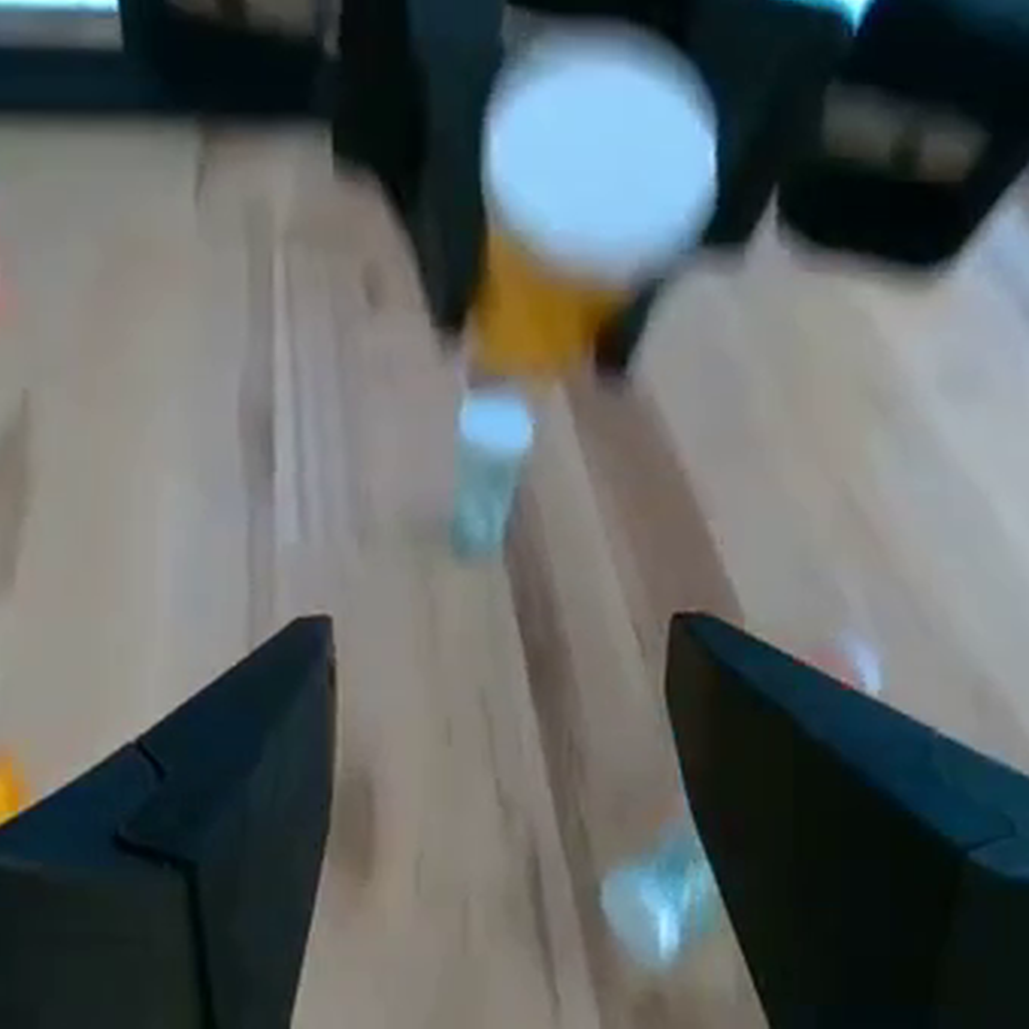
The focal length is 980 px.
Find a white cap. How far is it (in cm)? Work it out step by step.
Pixel: (597, 167)
Opposite edges: (485, 154), (715, 154)
Apparent span = 715 - 485 = 230 px
Actual span ~ 2.7 cm
Depth = focal length * actual span / apparent span = 980 * 2.7 / 230 = 11.5 cm
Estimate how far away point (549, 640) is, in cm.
35.6
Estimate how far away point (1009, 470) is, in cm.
44.0
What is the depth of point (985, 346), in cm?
50.5
